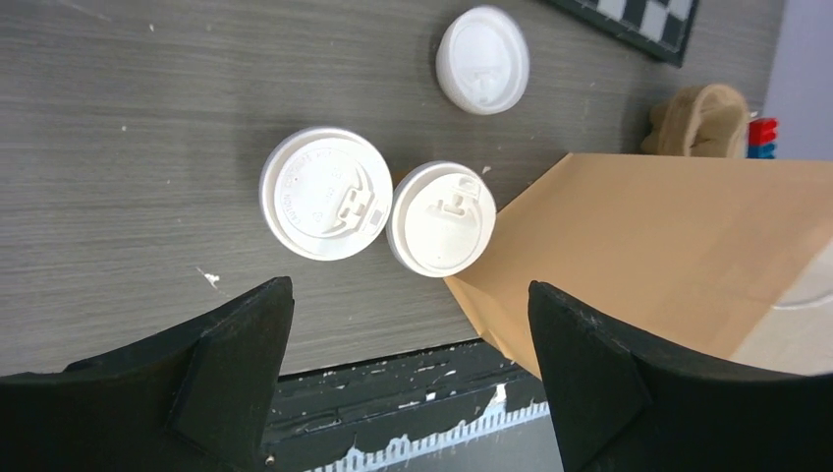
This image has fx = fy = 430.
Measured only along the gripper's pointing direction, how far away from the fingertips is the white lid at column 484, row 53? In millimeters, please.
299mm
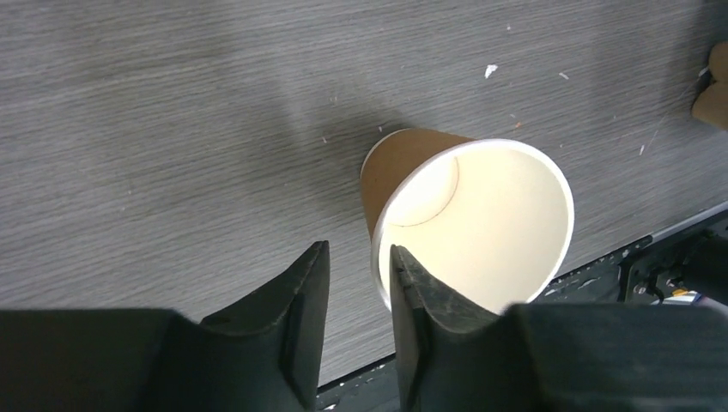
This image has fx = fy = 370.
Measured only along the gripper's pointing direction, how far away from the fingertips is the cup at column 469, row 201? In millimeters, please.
61mm
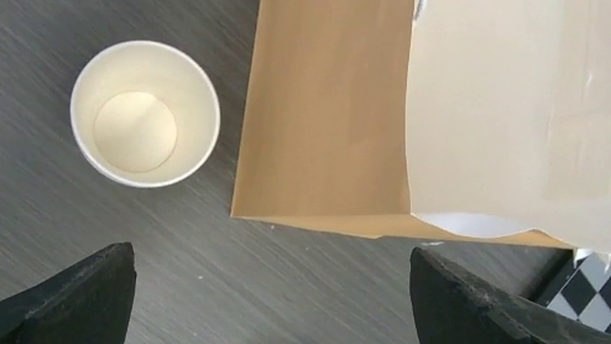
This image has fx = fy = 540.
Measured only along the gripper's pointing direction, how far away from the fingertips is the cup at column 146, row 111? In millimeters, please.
230mm
